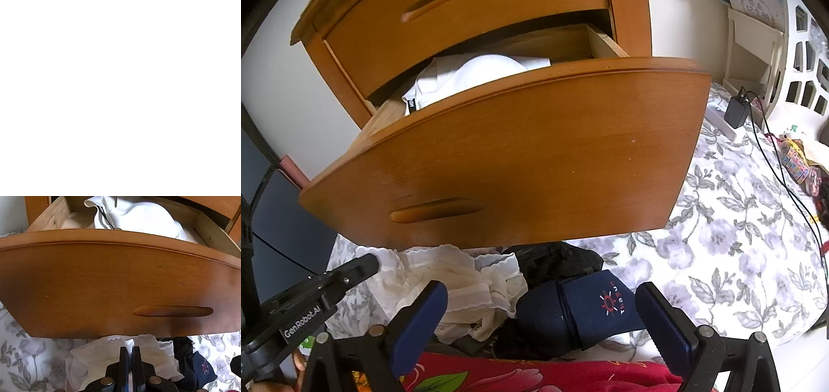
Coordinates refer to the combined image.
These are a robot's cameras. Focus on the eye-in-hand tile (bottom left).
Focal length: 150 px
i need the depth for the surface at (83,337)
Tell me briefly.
The distance between the lens and the surface at (83,337) is 7.3 inches.
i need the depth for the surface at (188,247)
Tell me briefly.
The distance between the lens and the surface at (188,247) is 3.8 inches.
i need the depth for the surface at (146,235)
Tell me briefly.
The distance between the lens and the surface at (146,235) is 3.7 inches.
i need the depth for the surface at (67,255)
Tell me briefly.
The distance between the lens and the surface at (67,255) is 3.5 inches.
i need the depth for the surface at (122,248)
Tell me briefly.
The distance between the lens and the surface at (122,248) is 3.5 inches.
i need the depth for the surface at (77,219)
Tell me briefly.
The distance between the lens and the surface at (77,219) is 11.7 inches.
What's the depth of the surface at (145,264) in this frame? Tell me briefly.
From the viewpoint of this photo, the surface at (145,264) is 4.0 inches away.
